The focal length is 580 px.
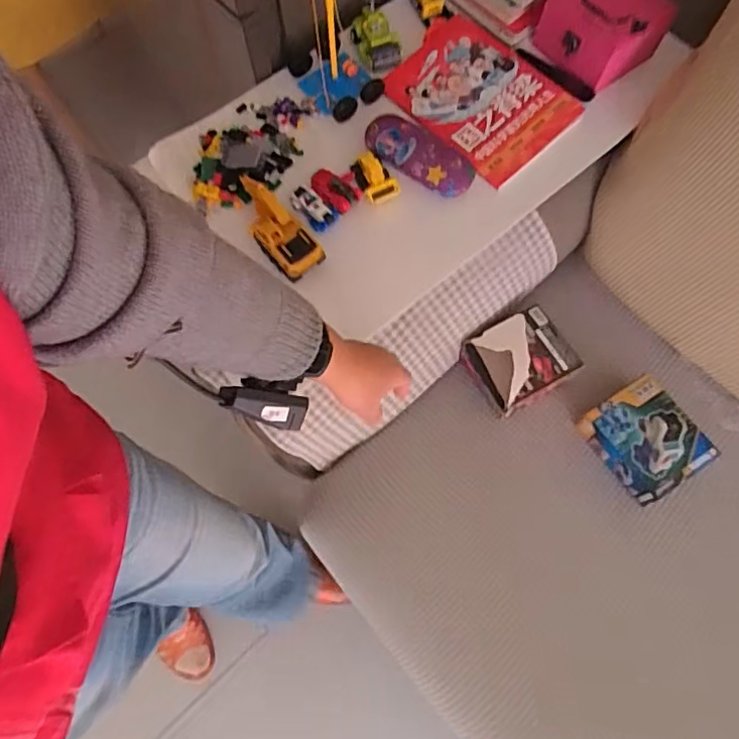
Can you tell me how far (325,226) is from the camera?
2.351ft

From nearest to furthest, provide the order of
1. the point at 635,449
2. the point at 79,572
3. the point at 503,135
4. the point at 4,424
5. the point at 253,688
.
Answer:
the point at 4,424 → the point at 79,572 → the point at 503,135 → the point at 635,449 → the point at 253,688

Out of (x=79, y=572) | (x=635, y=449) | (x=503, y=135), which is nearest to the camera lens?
(x=79, y=572)

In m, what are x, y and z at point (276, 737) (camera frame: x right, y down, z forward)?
(-0.185, 0.676, 1.259)

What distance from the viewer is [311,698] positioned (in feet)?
4.285

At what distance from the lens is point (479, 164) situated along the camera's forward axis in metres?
0.737

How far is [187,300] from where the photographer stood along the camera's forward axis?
0.341m

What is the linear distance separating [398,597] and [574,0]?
34.26 inches

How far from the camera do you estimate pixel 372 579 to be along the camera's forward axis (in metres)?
0.928

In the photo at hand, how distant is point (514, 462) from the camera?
960mm

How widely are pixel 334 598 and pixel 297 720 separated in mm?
290

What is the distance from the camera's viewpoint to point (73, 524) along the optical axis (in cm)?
39.6

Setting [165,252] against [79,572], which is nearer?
[165,252]

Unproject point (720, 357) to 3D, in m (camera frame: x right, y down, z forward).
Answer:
(0.506, -0.031, 0.895)

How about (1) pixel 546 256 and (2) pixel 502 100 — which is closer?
(2) pixel 502 100

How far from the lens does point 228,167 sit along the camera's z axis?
734 mm

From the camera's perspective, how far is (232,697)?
4.174 ft

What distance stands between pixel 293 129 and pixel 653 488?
66.0 cm

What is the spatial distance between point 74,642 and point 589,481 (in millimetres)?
764

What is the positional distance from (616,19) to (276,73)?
0.459 meters

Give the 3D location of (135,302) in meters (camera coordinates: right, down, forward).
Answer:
(-0.126, -0.038, 0.303)

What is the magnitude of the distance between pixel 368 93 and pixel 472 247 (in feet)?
0.849

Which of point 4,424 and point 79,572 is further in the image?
point 79,572
